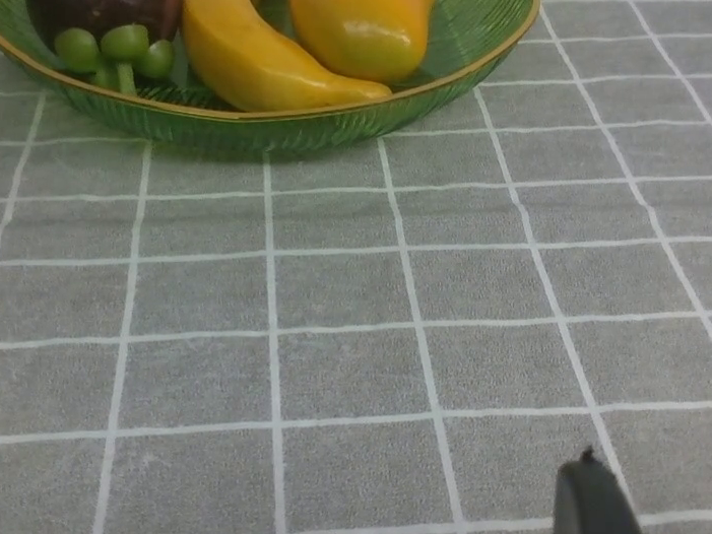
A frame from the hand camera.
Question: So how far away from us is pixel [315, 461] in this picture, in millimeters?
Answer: 258 millimeters, roughly.

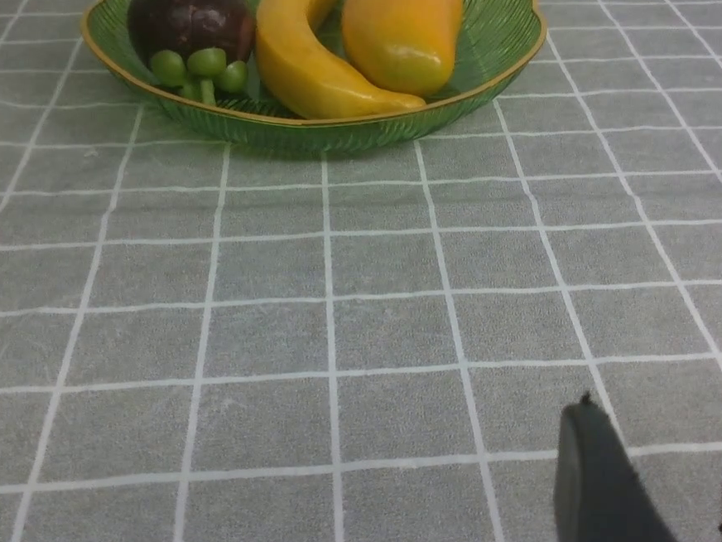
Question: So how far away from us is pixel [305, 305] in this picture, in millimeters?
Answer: 295 millimeters, roughly.

